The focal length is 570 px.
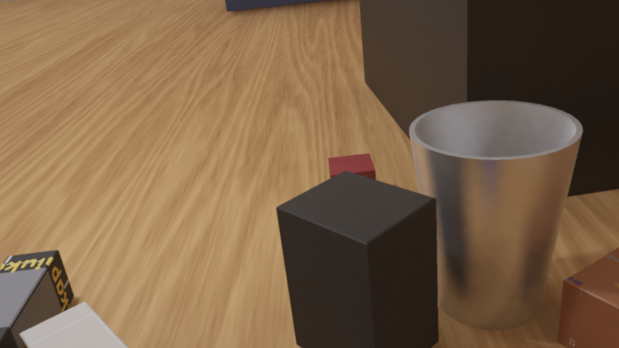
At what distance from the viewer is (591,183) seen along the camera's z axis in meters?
0.46

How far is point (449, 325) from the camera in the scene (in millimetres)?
338

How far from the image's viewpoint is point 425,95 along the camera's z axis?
0.52 meters

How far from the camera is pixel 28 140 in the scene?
743mm

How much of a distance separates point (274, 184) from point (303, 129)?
5.76 inches

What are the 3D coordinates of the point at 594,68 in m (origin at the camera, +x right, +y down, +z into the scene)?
(0.208, -0.076, 0.419)

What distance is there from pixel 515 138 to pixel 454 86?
0.10m

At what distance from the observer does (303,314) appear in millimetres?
318

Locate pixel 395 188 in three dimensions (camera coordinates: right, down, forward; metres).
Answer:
(0.045, 0.008, 0.302)

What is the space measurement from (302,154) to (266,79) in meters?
0.32

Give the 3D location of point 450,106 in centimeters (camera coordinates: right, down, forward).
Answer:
(8.5, -4.0, 34.7)

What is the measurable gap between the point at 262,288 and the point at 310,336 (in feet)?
0.26

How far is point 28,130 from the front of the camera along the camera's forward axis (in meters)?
0.78

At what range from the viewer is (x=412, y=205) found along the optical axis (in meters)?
0.28

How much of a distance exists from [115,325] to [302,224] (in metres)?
0.17

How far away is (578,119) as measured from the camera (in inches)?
17.07

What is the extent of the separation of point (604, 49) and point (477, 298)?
0.22 metres

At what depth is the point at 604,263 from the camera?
1.007ft
